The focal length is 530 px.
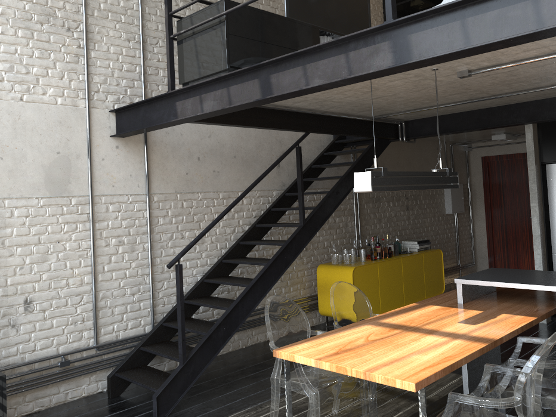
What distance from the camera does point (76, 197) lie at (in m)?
4.56

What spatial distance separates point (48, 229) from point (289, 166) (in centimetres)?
302

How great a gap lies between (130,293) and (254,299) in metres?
1.16

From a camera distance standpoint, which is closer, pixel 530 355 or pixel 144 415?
pixel 144 415

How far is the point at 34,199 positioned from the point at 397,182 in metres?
2.94

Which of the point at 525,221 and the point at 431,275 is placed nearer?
the point at 431,275

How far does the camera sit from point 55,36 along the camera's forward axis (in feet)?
14.6

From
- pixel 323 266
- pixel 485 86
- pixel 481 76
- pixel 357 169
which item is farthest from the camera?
pixel 323 266

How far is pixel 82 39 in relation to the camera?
4614mm

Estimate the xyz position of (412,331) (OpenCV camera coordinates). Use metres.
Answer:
(0.85, 0.77, 3.39)

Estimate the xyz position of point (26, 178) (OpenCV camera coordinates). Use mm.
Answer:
(-2048, -243, 4261)

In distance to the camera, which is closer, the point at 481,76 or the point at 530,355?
the point at 481,76

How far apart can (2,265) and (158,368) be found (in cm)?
179

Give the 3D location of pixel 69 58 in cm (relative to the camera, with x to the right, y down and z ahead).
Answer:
(-183, -131, 452)

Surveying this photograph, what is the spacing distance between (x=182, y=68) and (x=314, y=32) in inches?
46.2

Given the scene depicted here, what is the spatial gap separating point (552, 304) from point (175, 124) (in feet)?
10.5

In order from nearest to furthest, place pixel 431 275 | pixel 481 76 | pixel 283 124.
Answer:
pixel 481 76 < pixel 283 124 < pixel 431 275

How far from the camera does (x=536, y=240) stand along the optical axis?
6343 millimetres

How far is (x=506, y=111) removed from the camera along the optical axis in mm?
5494

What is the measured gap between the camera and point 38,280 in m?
4.33

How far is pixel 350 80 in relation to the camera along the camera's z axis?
293cm

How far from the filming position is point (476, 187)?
9990mm

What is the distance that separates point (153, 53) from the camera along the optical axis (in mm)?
5136
